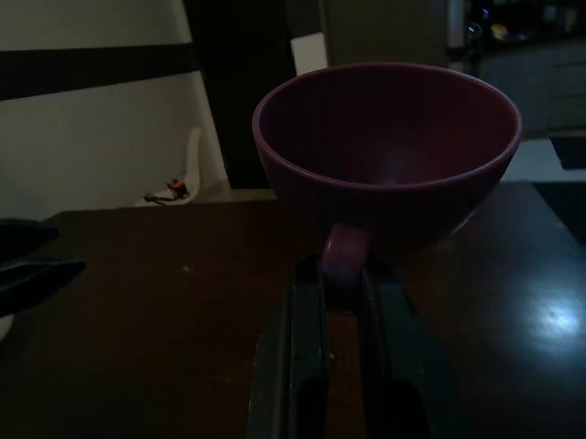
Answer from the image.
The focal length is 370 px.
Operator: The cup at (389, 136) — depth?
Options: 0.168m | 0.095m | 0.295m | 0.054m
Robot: 0.168m
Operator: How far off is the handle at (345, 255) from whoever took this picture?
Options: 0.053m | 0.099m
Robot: 0.099m
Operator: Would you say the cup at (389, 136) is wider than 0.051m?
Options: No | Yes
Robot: Yes
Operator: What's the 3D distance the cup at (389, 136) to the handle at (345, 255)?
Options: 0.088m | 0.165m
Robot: 0.088m
